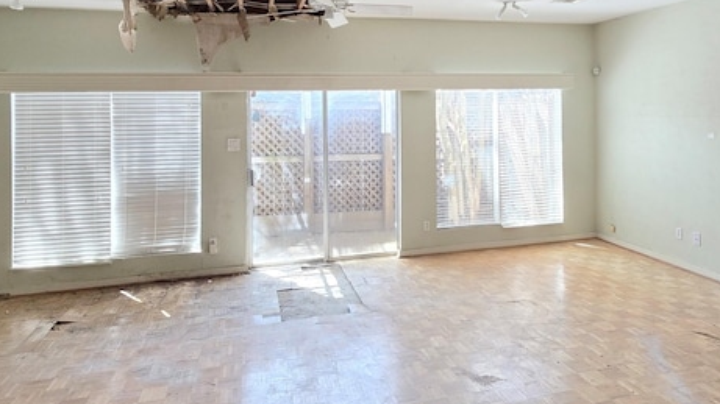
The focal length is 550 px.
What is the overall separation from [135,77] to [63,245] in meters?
1.74

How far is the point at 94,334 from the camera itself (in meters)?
4.05

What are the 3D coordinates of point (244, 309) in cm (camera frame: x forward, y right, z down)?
(455, -97, 91)

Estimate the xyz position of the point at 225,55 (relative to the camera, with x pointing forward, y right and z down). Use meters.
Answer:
(5.58, -1.34, -1.46)

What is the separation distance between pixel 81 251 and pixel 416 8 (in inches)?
158

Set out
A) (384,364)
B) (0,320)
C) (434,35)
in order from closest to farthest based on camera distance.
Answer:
1. (384,364)
2. (0,320)
3. (434,35)

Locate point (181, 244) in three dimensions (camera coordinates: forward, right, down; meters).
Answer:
(5.60, -1.82, 0.44)

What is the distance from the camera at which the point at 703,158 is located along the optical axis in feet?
17.0

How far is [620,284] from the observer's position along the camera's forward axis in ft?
16.2

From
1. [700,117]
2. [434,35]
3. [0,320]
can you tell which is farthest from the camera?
[434,35]

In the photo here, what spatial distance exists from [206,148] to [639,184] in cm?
474

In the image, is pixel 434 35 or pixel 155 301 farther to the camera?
pixel 434 35

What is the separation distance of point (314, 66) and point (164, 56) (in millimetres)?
1480

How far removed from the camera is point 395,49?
6102 mm

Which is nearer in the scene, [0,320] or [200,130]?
[0,320]

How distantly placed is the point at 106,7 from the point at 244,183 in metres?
2.02

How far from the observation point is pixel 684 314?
4126mm

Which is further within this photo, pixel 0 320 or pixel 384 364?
pixel 0 320

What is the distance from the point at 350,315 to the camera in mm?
4322

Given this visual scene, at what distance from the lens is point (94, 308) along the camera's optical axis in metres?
4.70

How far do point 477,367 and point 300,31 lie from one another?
397 cm

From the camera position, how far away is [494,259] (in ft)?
19.8

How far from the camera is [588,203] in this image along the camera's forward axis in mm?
6923
